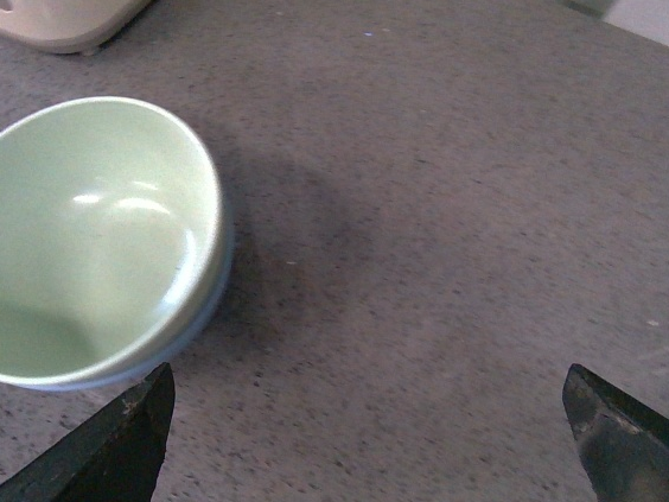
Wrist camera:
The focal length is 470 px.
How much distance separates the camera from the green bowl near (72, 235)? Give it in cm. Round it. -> 26 cm
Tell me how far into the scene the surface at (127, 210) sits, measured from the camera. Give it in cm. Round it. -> 27 cm
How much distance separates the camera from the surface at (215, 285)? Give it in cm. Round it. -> 21 cm
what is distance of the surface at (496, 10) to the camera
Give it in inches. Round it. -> 15 in
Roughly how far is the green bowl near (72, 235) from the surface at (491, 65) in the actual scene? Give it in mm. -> 304 mm
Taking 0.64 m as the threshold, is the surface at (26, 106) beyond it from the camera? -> No
